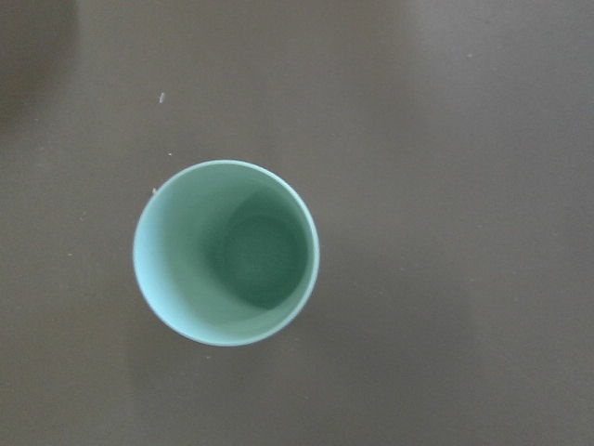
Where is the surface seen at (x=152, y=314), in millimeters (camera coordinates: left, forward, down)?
(88, 263, 54)

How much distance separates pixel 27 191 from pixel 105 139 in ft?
0.201

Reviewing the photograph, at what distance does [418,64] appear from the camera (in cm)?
26.0

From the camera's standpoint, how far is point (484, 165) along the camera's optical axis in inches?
9.89

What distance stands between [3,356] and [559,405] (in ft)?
1.085

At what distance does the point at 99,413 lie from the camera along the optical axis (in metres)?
0.260

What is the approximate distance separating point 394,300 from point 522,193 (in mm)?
95

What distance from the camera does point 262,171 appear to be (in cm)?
18.2

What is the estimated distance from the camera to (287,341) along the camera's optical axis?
9.96 inches

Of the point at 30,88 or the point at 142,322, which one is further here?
the point at 30,88

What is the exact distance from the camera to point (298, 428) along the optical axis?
0.248 m

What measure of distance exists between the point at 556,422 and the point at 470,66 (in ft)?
0.680

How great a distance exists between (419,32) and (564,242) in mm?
149

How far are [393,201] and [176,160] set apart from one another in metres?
0.136

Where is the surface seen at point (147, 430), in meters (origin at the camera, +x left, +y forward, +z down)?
(0.089, 0.257, 0.122)

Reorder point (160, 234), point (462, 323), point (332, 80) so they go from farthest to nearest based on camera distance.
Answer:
point (332, 80) → point (462, 323) → point (160, 234)

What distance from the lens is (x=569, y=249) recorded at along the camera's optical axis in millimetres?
243

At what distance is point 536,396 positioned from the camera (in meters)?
0.237

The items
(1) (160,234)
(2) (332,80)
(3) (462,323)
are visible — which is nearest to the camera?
(1) (160,234)

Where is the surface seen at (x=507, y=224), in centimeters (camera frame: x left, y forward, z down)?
(-12.0, 24.7, -0.1)

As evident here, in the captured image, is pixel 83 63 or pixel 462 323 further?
pixel 83 63

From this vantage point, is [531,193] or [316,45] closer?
[531,193]

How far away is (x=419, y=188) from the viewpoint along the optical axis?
0.832 feet
